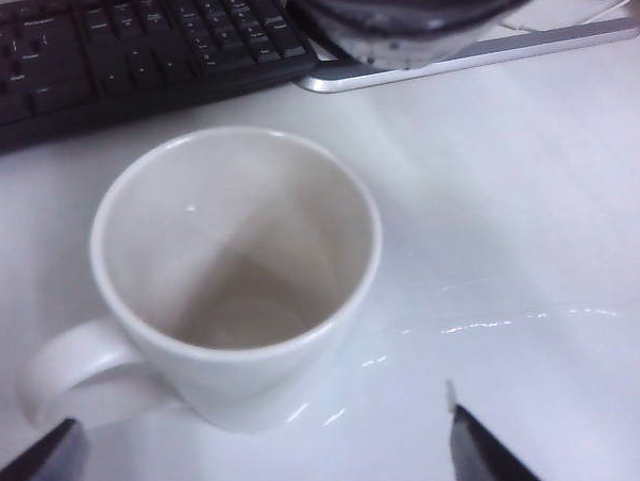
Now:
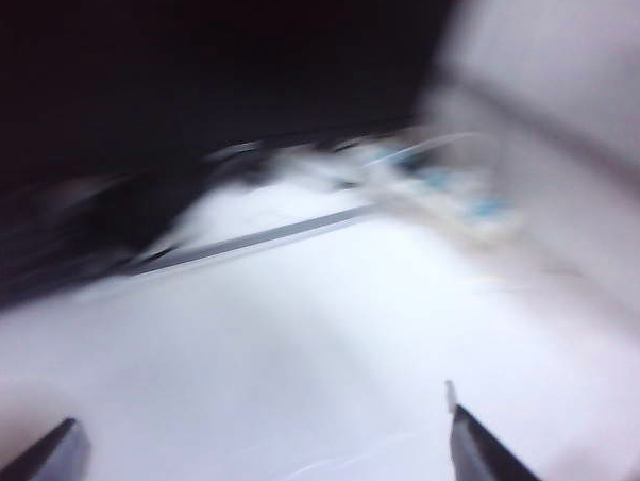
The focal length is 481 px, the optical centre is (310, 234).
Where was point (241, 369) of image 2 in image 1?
[467, 195]
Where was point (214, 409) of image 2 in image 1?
[436, 231]
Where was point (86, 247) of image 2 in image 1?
[297, 37]
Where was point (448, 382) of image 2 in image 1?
out of view
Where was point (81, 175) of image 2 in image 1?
out of view
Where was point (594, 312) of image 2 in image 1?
out of view
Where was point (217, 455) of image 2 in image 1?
[441, 280]
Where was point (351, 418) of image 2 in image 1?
[605, 269]
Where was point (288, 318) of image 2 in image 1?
[524, 145]
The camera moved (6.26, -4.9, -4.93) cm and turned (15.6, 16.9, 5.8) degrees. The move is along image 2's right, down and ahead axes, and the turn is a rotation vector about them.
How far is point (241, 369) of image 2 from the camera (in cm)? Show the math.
Same point in image 1: (467, 195)
Lens distortion: small
With the camera's turn undone = (467, 195) rotated by (-15.6, -16.9, -5.8) degrees = (322, 318)
Disparity in x = 322 - 241 = 81 px
Pixels from centre = 322 - 310 = 12 px
Depth = (focal length × move right - pixels from centre × move ahead) / disparity = (481 × 6.26 - 12 × (-4.93)) / 81 = (3011.06 - (-59.16)) / 81 = 3070.22 / 81 = 37.9 cm
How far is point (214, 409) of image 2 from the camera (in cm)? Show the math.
Same point in image 1: (436, 231)
Lens distortion: small
With the camera's turn undone = (436, 231) rotated by (-15.6, -16.9, -5.8) degrees = (298, 358)
Disparity in x = 298 - 214 = 84 px
Pixels from centre = 298 - 310 = -12 px
Depth = (focal length × move right - pixels from centre × move ahead) / disparity = (481 × 6.26 - (-12) × (-4.93)) / 84 = (3011.06 - 59.16) / 84 = 2951.9 / 84 = 35.1 cm
